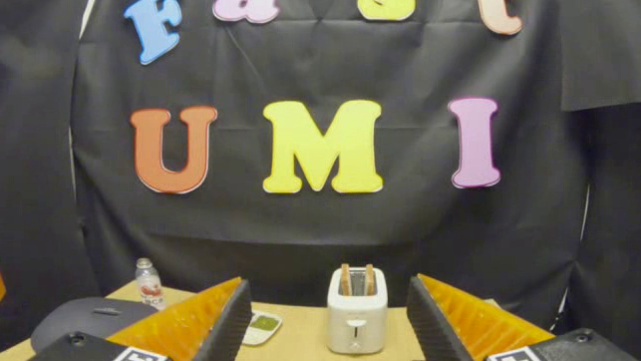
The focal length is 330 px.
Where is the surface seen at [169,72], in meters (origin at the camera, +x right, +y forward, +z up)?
(-0.510, 0.938, 0.403)

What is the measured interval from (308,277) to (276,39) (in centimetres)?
87.9

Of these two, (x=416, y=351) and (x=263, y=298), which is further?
(x=263, y=298)

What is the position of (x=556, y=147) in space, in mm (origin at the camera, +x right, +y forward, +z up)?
(833, 904, 116)

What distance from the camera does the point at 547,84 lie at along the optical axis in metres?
0.916

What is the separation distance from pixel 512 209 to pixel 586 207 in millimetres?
354

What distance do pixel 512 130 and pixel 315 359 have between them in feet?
3.172

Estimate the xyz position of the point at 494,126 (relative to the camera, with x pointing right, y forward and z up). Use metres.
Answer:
(0.572, 0.928, 0.193)

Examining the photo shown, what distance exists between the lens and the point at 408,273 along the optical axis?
95.9cm

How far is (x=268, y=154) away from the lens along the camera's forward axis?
0.978 meters

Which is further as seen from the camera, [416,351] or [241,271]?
[241,271]

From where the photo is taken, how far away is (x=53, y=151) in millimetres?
791

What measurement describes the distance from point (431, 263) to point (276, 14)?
1069 millimetres

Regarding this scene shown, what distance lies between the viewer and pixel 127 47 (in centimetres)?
90.2

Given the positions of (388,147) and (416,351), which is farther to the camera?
(388,147)

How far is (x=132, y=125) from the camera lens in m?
0.938

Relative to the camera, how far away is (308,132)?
97.5 cm

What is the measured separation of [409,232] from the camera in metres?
0.951

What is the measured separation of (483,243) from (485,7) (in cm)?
98.5

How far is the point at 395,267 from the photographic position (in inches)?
37.80

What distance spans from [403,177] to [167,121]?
77.7cm
